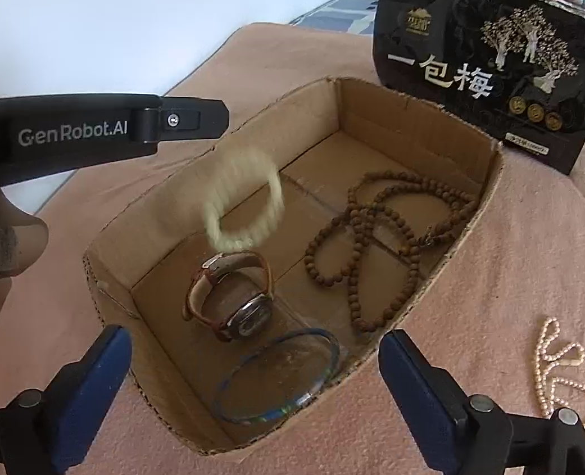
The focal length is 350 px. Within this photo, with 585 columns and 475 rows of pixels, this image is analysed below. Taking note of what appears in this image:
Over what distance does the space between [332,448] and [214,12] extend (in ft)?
1.912

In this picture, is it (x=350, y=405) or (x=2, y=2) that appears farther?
(x=2, y=2)

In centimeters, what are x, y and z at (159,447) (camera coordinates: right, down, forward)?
(-7.8, 13.2, 17.6)

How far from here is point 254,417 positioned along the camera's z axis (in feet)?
0.597

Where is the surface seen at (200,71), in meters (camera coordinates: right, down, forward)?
(-0.133, -0.253, 0.469)

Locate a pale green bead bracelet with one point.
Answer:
(244,202)

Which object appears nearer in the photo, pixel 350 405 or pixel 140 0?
pixel 350 405

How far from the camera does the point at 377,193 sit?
0.266 m

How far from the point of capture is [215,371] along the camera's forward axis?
20.2 cm

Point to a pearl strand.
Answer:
(539, 379)

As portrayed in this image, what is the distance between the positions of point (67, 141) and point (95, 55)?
0.394 meters

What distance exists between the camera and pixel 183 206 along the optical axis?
251 mm

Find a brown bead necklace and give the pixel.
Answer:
(383, 236)

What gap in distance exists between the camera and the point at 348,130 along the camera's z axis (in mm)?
312

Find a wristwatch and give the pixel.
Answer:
[237,297]

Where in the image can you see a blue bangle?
(276,376)

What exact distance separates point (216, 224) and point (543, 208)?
280 millimetres

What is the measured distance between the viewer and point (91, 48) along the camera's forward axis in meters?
0.332

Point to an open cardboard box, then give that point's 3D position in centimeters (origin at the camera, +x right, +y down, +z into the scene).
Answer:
[429,106], at (10.6, -9.7, 23.6)

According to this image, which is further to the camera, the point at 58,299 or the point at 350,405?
the point at 58,299

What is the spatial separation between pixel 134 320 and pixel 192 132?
144 mm

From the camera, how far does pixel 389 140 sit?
0.924 ft

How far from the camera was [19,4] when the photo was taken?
22.4cm
